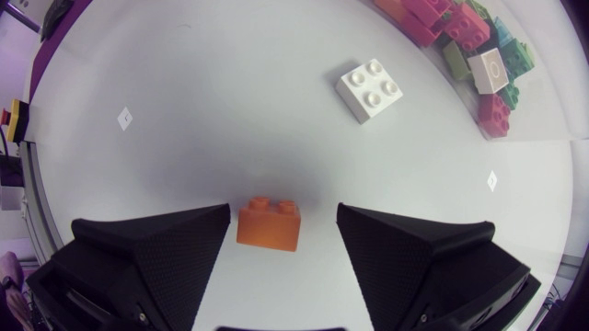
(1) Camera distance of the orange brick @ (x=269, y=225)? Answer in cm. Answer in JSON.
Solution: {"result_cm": 10.0}
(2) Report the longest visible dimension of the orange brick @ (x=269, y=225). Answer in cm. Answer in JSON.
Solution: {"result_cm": 3.1}
